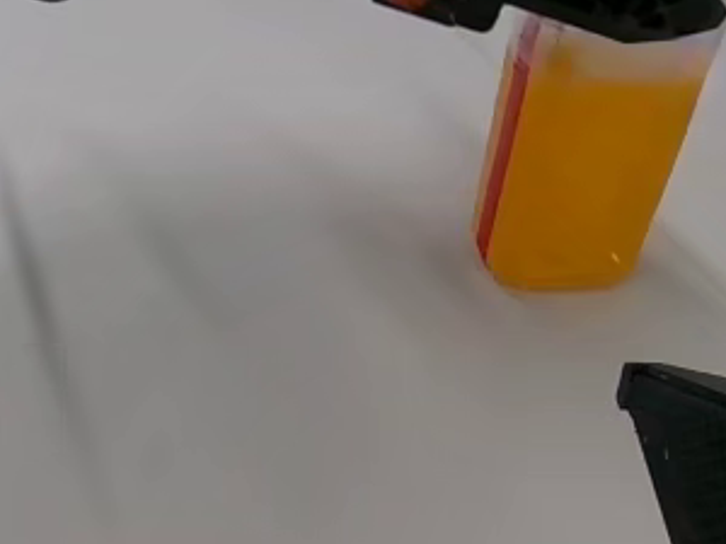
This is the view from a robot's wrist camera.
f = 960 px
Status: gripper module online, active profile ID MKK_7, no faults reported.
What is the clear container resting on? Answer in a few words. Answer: A white surface.
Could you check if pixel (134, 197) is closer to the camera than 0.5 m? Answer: Yes
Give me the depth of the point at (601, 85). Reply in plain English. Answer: That's 0.317 m.
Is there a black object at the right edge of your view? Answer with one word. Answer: Yes
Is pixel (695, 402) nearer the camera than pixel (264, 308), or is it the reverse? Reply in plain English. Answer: The closer one is pixel (695, 402).
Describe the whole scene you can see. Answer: A clear container partly filled with orange contents stands on a plain white surface, with a red stripe along its left side. Black parts, likely of the gripper, show at the top and at the lower right. The rest of the surface is empty apart from soft grey shadows.
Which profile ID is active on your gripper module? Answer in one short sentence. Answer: The active profile ID is MKK_7.
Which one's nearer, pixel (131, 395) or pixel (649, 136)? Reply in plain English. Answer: The closer one is pixel (131, 395).
